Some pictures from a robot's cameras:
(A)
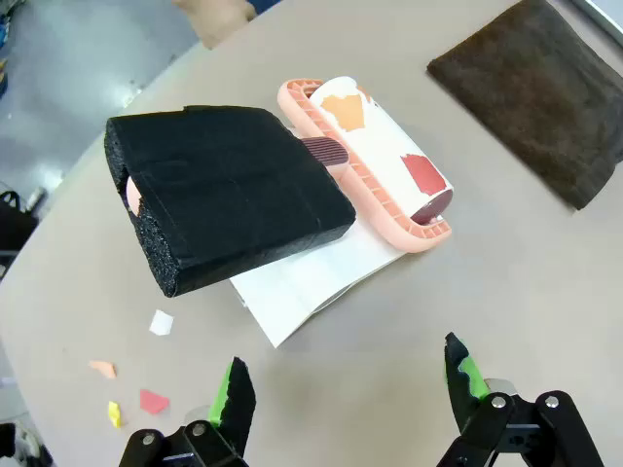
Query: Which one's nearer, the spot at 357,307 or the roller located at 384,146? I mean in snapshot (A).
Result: The roller located at 384,146
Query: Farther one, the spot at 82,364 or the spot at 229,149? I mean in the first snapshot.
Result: The spot at 82,364
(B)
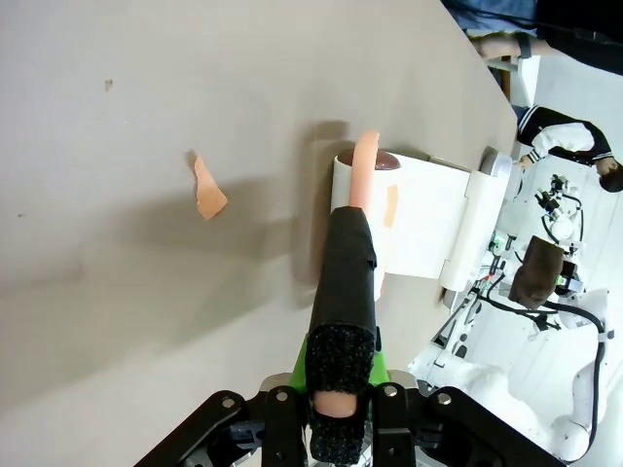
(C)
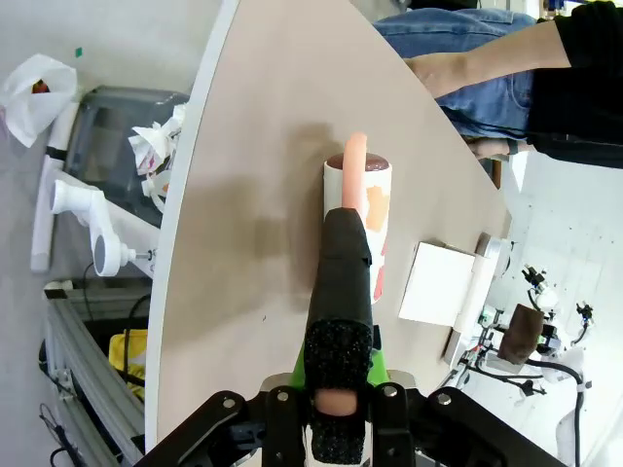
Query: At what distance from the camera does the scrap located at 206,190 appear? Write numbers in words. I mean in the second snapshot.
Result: One hundred fifty-eight millimetres
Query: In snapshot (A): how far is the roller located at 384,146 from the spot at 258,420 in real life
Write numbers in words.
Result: Two hundred nine millimetres
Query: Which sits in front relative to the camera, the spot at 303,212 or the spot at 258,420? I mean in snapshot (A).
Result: The spot at 303,212
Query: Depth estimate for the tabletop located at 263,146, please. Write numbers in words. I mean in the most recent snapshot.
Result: One hundred ninety millimetres
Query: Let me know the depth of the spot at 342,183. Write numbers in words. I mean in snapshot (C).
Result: Two hundred two millimetres
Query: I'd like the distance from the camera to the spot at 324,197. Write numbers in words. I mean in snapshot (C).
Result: Two hundred thirty millimetres
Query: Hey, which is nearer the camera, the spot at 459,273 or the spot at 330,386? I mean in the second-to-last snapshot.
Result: The spot at 330,386
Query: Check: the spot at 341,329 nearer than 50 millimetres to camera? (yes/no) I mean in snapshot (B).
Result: No
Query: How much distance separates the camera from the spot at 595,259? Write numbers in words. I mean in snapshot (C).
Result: Two thousand eight hundred forty-one millimetres
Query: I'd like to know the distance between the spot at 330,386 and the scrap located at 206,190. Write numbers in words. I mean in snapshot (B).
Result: One hundred five millimetres
